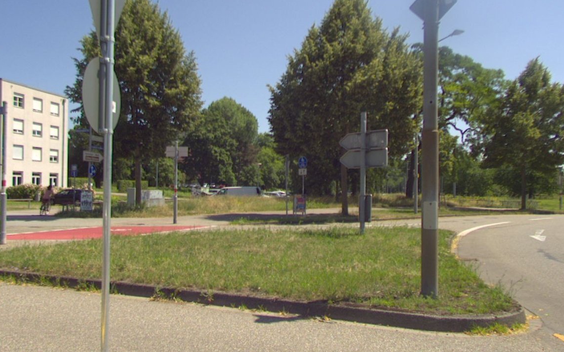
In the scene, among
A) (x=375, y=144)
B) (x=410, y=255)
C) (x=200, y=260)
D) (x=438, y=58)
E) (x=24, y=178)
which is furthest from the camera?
(x=24, y=178)

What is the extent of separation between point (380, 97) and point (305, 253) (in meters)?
15.9

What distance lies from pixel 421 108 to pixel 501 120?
17071 millimetres

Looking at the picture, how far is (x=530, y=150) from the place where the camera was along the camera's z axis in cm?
3974

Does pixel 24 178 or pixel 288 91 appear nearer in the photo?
pixel 288 91

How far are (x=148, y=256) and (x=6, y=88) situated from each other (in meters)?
49.3

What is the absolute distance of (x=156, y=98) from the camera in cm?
2560

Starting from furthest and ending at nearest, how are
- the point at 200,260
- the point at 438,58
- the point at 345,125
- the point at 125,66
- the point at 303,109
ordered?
the point at 303,109, the point at 345,125, the point at 200,260, the point at 438,58, the point at 125,66

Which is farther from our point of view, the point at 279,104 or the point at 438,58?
the point at 279,104

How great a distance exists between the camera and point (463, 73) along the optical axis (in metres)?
41.4

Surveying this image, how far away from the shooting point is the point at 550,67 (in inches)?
1552

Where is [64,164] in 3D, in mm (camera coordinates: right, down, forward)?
(-26369, -1341, 57815)

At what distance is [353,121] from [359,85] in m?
1.80

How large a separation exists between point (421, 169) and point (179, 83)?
584 inches

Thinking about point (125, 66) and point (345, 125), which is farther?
point (345, 125)

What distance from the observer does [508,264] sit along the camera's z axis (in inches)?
400

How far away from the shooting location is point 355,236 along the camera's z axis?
1345 cm

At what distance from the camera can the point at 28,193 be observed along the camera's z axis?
43258mm

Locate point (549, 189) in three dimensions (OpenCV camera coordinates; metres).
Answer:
(42.00, 2.12, 81.80)

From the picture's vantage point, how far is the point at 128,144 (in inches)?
1068

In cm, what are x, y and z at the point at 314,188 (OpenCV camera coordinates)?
(260, 99, 4025)

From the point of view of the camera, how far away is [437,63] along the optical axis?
6082 mm

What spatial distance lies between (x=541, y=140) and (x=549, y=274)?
106 ft
